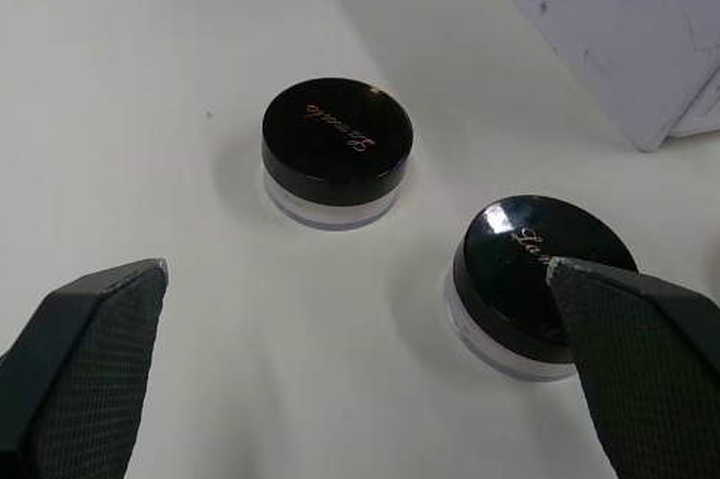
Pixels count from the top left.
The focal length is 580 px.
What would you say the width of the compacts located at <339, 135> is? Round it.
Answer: 5 centimetres
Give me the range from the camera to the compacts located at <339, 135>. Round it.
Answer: 20 centimetres
